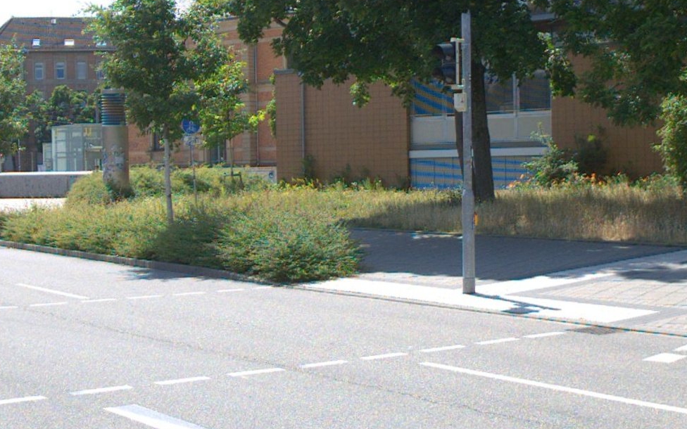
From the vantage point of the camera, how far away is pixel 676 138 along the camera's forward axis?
3279 cm

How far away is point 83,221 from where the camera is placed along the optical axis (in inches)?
939

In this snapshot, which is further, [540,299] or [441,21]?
[441,21]

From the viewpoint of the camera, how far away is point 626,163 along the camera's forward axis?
36.5 metres

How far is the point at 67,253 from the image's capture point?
2396 cm

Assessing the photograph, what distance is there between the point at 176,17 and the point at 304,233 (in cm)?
630

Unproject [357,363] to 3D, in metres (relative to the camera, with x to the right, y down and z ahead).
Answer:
(0.12, 1.22, 9.75)

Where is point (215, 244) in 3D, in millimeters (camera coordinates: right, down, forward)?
(-2096, 469, 18532)

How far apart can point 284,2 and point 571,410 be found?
19316mm

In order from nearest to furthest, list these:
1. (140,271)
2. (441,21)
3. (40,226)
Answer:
(140,271)
(441,21)
(40,226)

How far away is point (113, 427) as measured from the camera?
7.27 m

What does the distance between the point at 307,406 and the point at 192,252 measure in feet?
39.3

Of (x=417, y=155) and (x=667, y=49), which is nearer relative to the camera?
(x=667, y=49)

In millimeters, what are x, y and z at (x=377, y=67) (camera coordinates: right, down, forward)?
(811, -3341, 27090)

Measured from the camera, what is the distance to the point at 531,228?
22505mm

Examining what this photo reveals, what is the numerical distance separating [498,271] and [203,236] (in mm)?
5258

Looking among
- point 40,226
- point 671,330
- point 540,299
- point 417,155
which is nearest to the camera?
point 671,330

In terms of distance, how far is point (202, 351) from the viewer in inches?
413

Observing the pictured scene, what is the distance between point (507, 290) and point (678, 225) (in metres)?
6.37

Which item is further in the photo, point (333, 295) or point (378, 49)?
point (378, 49)

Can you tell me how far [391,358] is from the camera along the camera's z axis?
10.0 meters

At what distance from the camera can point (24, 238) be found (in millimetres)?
26910

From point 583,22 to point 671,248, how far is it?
4633 millimetres
